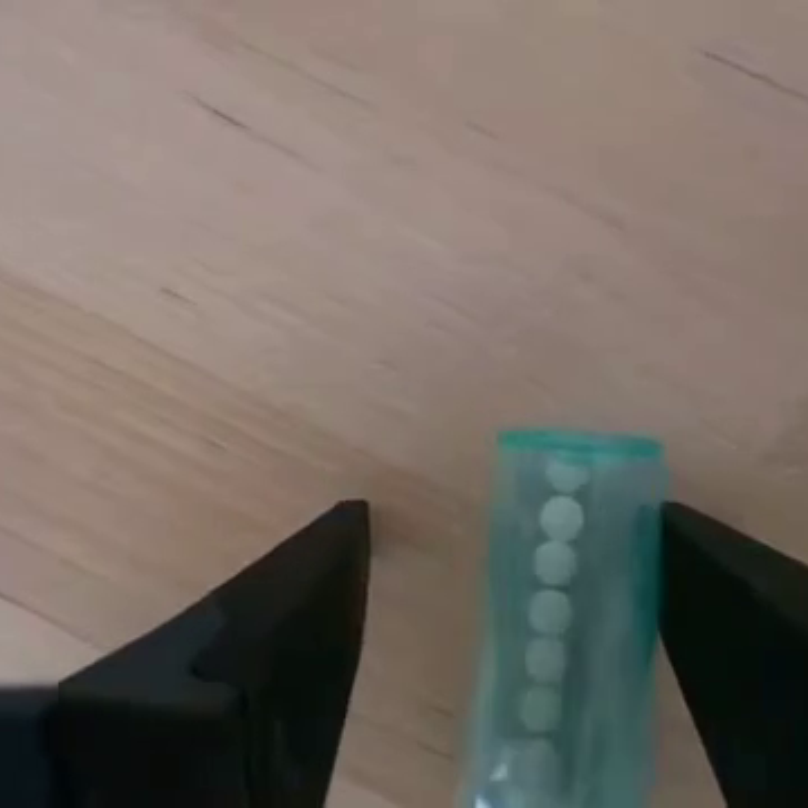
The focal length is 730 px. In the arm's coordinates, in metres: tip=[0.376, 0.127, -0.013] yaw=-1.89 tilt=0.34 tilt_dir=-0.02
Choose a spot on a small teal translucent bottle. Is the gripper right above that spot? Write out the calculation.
Small teal translucent bottle: at (571, 607)
Where the gripper would land: (528, 529)
Gap right in the picture ≈ 0.006 m
Gap up in the picture ≈ -0.009 m
Picture right, in the arm's axes = (cos(yaw), sin(yaw)) = (cos(-1.89), sin(-1.89)) = (-0.314, -0.949)
Picture up, in the arm's axes = (-sin(yaw), cos(yaw)) = (0.949, -0.314)
Move = gap right × picture right + gap up × picture up = 0.006 × (-0.314, -0.949) + (-0.009) × (0.949, -0.314) = (-0.010, -0.003) m
Target = tip + move = (0.376, 0.127) + (-0.010, -0.003) = (0.366, 0.124) m
Distance to move = √((-0.010)² + (-0.003)²) = 0.010 m
Lined up (within 0.02 m)? 0.010 < 0.02, so yes
